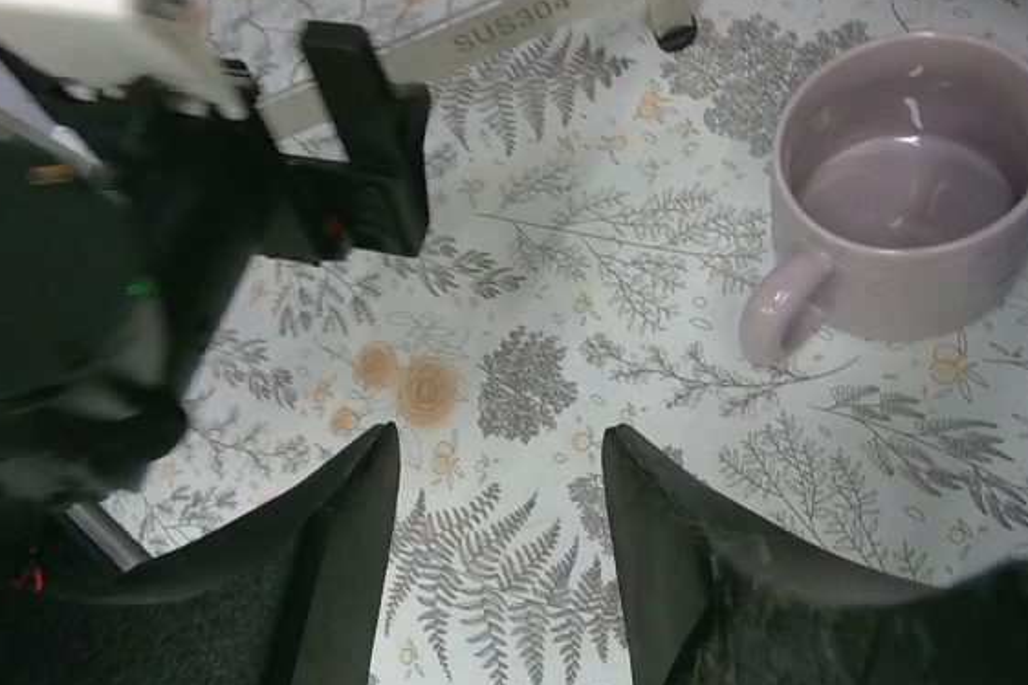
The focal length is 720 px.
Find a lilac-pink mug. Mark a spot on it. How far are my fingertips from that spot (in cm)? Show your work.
Where the fingertips would meet: pixel (501, 438), depth ≈ 14.9 cm
Lilac-pink mug: pixel (915, 158), depth ≈ 32.7 cm
Forward = object depth - fingertip depth = 32.7 - 14.9 = 17.8 cm
Right of the fingertips ≈ 19.0 cm
Down from the fingertips ≈ -10.6 cm
Total distance = sqrt(forward^2 + right^2 + down^2) = sqrt(17.8^2 + 19.0^2 + (-10.6)^2) = 28.1 cm
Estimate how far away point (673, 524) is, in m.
0.091
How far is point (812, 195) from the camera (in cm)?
34.4
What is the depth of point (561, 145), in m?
0.415
